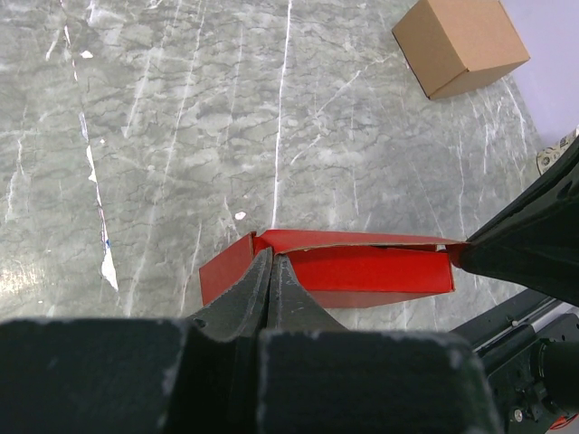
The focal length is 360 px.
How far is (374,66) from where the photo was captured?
374 mm

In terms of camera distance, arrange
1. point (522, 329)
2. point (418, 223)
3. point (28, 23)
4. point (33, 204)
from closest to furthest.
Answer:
1. point (33, 204)
2. point (28, 23)
3. point (418, 223)
4. point (522, 329)

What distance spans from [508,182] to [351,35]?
0.266m

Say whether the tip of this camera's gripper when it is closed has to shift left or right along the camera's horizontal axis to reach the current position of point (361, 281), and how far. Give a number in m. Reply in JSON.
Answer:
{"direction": "right", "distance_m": 0.043}

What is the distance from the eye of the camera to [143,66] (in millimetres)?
242

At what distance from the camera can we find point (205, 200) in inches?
9.29

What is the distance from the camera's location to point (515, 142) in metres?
0.482

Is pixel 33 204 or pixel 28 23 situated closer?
pixel 33 204

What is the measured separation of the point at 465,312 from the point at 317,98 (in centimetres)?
24.1

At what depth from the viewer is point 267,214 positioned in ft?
0.839

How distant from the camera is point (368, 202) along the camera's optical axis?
30.8cm

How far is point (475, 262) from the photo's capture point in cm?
19.0

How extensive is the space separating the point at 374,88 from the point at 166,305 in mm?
290

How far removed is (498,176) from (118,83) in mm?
423

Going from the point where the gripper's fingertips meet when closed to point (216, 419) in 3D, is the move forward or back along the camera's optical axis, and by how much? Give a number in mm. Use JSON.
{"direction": "back", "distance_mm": 95}

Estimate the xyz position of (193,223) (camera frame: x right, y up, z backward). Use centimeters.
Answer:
(-6.1, -0.3, -22.7)

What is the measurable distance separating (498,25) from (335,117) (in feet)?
0.960

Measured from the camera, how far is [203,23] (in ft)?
0.915

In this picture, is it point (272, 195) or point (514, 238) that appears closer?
point (514, 238)

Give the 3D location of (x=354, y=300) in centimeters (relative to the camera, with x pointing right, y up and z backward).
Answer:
(3.9, -4.8, -21.0)

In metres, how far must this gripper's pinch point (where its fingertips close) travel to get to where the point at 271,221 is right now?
0.108

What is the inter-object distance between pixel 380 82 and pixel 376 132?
0.217ft

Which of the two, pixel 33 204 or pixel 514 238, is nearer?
pixel 514 238

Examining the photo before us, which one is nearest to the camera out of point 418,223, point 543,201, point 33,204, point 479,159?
point 543,201

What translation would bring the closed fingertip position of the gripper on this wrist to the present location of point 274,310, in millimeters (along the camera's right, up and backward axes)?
(3, -5, 63)

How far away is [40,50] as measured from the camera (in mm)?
213

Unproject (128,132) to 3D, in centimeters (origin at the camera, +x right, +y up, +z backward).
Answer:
(-10.1, 5.5, -22.4)
